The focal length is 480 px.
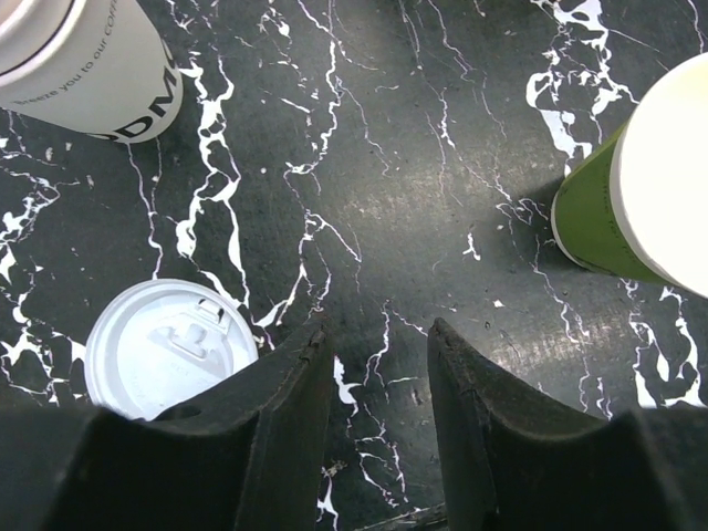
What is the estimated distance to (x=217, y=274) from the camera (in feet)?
0.898

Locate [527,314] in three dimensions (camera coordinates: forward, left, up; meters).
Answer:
(0.262, -0.097, -0.028)

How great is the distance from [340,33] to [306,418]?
0.238 metres

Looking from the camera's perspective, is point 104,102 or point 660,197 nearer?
point 660,197

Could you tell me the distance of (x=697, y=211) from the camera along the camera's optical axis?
0.153 meters

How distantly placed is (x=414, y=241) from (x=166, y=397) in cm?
16.1

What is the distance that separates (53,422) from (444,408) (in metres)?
0.085

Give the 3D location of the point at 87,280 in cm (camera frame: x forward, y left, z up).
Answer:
(27.8, 14.9, -0.9)

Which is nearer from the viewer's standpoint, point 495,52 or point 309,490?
point 309,490

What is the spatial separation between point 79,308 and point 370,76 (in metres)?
0.210

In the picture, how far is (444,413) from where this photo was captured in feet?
0.349

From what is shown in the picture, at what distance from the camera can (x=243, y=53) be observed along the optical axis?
27.7 centimetres

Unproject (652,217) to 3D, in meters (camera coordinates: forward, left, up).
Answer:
(0.153, -0.100, 0.016)

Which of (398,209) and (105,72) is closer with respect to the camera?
(105,72)

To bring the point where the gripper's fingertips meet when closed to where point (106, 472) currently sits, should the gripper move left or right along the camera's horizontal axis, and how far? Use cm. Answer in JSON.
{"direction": "left", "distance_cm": 2.6}

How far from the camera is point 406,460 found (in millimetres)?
264

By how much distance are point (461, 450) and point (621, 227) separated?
121 mm

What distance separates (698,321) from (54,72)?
1.078 ft

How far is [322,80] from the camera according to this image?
27.4cm

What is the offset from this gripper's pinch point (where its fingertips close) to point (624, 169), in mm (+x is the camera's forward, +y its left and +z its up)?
(5, -83, 51)

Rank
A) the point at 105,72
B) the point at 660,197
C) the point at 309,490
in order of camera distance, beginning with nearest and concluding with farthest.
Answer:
the point at 309,490 < the point at 660,197 < the point at 105,72

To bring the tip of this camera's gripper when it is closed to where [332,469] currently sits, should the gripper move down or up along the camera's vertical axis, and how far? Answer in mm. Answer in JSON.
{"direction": "down", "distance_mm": 95}

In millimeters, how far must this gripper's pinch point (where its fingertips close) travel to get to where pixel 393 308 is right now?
119

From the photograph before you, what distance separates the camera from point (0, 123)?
0.284 meters

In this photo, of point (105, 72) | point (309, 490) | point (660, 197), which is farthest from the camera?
point (105, 72)

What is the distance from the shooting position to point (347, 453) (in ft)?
0.873

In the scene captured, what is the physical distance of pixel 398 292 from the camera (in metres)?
0.267
